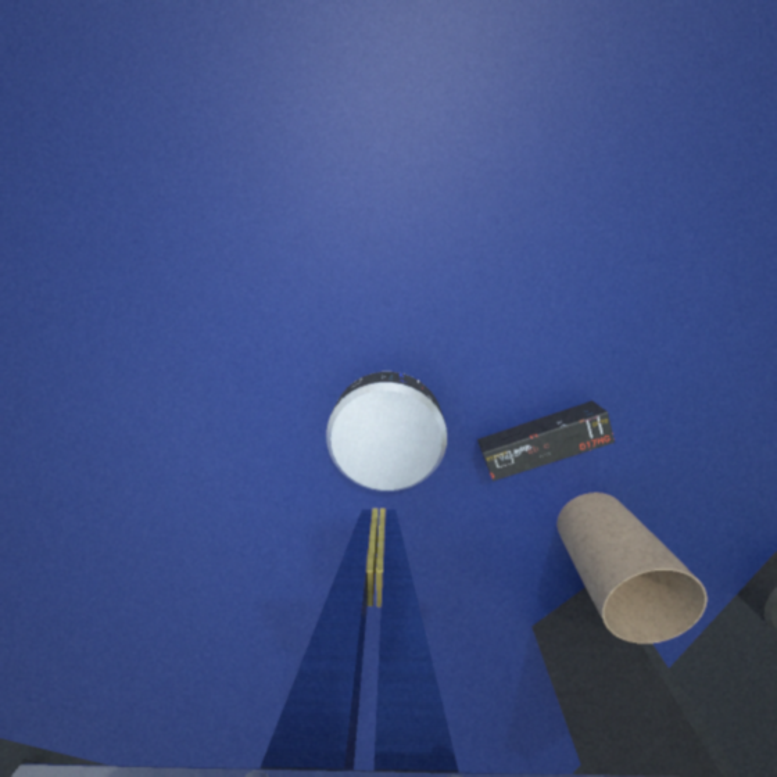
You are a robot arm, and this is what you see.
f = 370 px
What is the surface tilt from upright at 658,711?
0°
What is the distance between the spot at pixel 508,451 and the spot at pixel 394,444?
84 millimetres
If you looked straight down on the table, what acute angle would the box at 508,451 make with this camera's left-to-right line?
22°
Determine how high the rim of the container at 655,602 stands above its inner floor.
78 millimetres
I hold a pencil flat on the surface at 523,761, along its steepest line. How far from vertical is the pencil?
90°
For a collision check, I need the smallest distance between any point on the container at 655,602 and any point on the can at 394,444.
122 millimetres
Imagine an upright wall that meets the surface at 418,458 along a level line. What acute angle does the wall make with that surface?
90°
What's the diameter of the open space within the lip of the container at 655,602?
61 millimetres
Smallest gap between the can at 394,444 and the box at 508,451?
29 millimetres
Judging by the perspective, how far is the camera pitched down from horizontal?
71°
